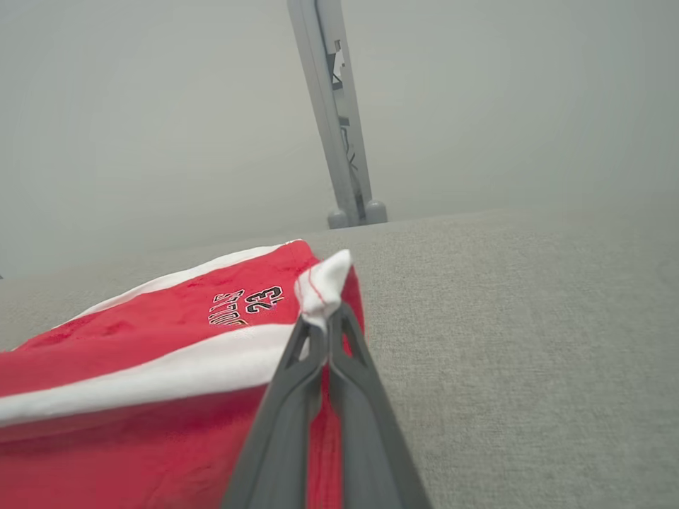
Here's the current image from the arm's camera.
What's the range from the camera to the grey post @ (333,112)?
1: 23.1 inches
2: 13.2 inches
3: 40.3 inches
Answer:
1
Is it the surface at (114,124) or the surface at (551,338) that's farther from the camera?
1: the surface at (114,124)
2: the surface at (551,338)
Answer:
1
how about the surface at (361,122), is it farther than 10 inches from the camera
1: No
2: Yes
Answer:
2
